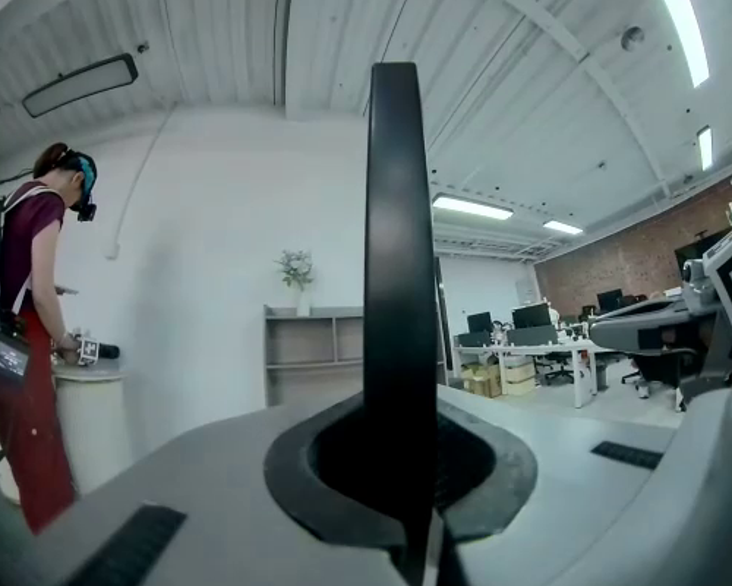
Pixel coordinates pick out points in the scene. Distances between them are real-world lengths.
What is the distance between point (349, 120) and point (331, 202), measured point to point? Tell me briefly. ~84 cm
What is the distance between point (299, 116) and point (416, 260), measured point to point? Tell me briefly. ~190 cm
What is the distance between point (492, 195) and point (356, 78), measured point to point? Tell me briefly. ~253 cm
